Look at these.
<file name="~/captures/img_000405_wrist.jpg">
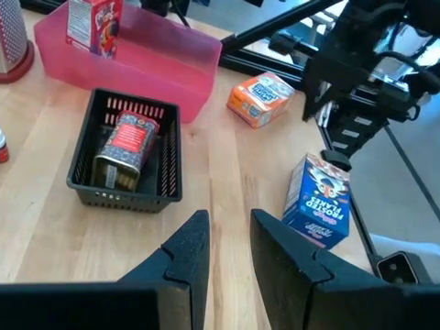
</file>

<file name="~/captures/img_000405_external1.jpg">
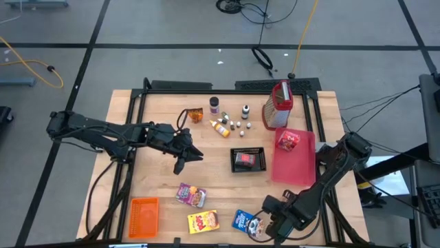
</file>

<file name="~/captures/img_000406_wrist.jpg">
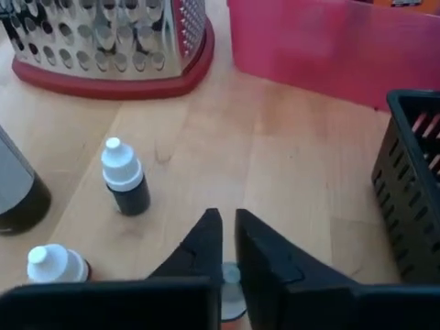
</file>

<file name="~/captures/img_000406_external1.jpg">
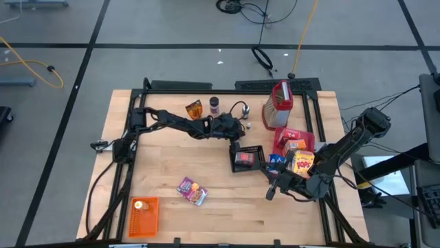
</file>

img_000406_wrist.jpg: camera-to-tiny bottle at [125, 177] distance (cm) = 13.0
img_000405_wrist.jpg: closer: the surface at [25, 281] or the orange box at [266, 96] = surface at [25, 281]
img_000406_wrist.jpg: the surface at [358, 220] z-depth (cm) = 15.9
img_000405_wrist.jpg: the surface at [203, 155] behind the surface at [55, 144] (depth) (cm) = 8.2
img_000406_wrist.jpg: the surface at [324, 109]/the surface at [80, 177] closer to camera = surface at [80, 177]
